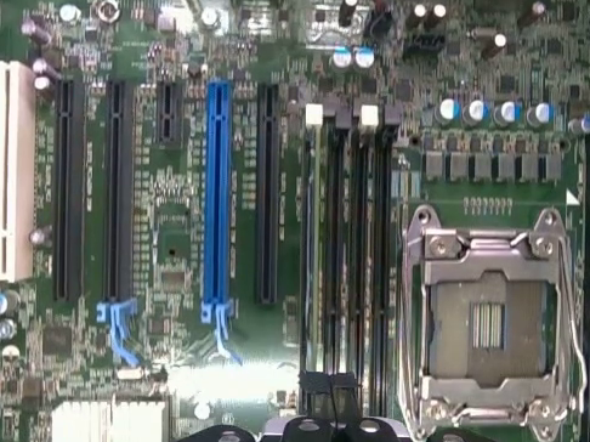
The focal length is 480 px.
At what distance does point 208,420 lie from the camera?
0.206 m

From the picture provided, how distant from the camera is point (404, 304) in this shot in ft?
0.672

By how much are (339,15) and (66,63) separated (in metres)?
0.118

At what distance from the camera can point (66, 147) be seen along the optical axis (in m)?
0.197

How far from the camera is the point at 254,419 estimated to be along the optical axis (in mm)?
206

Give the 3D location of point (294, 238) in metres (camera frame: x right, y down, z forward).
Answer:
(0.000, 0.007, 0.205)

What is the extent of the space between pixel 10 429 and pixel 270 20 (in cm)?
20.5

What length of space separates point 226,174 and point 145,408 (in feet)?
0.334

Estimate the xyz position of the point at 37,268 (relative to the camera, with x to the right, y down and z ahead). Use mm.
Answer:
(-108, 20, 202)

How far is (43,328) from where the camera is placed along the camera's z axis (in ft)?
0.662

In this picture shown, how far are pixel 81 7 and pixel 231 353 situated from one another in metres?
0.158

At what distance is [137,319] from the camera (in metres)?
0.204

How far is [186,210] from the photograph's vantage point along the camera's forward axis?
0.667ft

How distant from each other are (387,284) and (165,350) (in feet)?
0.323

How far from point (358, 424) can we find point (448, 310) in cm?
11.2

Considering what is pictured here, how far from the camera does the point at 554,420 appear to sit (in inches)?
8.05

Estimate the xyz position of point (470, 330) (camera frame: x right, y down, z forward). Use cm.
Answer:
(7.6, 4.7, 20.5)

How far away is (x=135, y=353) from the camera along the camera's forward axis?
20.4cm
